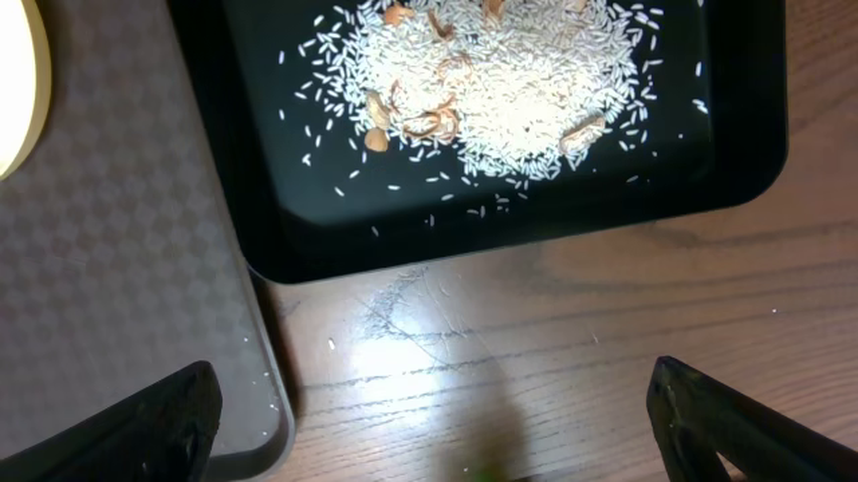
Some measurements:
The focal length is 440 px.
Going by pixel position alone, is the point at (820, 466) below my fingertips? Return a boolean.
True
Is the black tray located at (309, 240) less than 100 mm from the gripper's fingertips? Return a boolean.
False
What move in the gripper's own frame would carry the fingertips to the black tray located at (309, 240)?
Left by 71 mm; down by 39 mm; forward by 167 mm
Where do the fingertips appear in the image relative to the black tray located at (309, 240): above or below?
Below
